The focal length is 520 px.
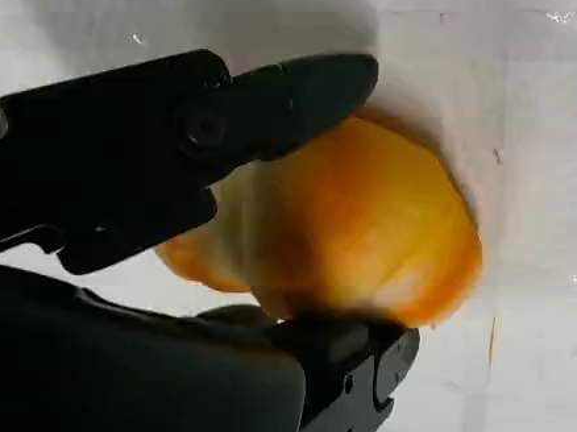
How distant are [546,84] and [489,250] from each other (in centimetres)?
6.0

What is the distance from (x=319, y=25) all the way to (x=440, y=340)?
0.14m

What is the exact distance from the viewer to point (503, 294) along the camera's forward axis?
175 mm

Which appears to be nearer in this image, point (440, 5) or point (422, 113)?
point (440, 5)

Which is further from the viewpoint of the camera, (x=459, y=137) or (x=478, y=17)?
(x=459, y=137)

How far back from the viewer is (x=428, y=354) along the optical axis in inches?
8.63

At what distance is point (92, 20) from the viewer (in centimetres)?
16.8

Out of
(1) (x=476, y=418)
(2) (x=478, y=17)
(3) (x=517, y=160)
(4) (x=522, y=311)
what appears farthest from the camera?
(1) (x=476, y=418)

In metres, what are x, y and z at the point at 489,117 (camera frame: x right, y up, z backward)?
(0.052, 0.025, -0.132)

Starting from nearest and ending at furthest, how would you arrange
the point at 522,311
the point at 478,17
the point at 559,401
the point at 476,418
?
the point at 478,17 < the point at 522,311 < the point at 559,401 < the point at 476,418

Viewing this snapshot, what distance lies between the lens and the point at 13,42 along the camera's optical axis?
0.628 feet

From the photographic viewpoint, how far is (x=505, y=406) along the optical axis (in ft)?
0.74

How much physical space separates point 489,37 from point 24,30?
0.504 feet

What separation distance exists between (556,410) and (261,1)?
0.20 meters

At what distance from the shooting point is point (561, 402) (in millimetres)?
205

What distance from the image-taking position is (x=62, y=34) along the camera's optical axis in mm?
178

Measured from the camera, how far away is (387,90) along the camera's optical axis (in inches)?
5.48

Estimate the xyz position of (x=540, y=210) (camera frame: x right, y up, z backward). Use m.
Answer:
(0.072, 0.002, -0.144)

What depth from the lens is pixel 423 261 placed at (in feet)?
0.42

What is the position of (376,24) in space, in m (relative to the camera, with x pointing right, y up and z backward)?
(0.021, 0.047, -0.128)

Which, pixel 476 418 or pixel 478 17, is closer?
pixel 478 17

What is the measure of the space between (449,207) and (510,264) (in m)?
0.05
